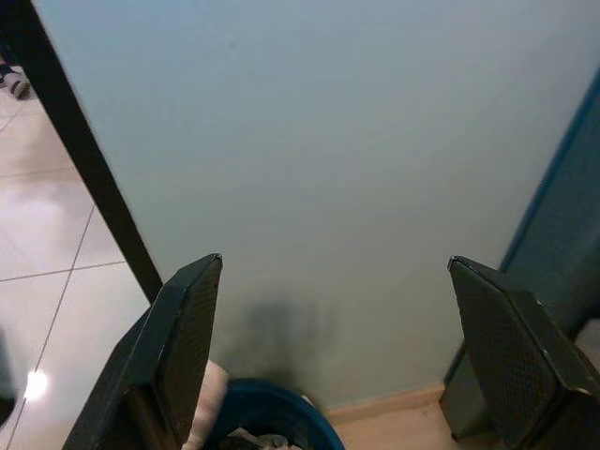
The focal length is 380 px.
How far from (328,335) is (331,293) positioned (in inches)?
4.29

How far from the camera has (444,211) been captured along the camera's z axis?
41.4 centimetres

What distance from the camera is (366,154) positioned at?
0.34 m

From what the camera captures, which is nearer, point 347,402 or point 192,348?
point 192,348

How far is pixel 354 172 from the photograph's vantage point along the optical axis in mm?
355

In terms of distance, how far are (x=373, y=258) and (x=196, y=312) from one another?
383 mm

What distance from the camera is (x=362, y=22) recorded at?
0.854 ft

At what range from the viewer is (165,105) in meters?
0.28

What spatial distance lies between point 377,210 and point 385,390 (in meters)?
0.55

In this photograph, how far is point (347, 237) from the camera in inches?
16.47

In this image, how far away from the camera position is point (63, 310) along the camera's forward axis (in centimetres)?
98.6

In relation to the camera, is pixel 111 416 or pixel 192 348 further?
pixel 192 348

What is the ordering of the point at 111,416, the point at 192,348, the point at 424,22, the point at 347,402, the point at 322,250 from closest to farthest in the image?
the point at 111,416
the point at 192,348
the point at 424,22
the point at 322,250
the point at 347,402

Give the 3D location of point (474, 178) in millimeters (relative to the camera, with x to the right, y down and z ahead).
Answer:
(178, -43, 386)

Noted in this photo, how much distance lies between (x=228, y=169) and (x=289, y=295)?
209 millimetres

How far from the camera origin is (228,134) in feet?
1.00

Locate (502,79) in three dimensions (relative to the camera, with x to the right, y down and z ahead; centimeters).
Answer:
(16.6, -11.6, 31.0)

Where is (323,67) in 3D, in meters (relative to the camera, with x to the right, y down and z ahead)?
(0.018, -0.112, 0.279)

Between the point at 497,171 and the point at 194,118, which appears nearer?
the point at 194,118

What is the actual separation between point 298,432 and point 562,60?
0.55m

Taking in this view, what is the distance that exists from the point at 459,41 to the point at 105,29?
245 millimetres

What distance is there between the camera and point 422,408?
0.81 m

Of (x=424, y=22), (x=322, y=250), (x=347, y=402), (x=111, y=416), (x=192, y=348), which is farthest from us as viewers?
(x=347, y=402)
